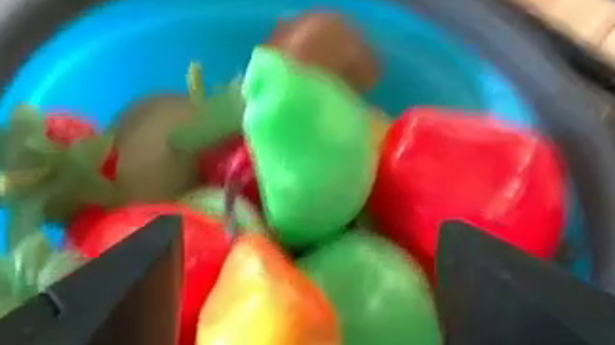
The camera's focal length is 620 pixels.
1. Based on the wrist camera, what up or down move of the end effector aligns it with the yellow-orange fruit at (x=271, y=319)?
Down by 1.9cm
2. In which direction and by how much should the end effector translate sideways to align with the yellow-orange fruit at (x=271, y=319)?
Left by 0.7cm
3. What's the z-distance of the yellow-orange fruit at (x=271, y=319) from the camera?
Approximately 12.4cm
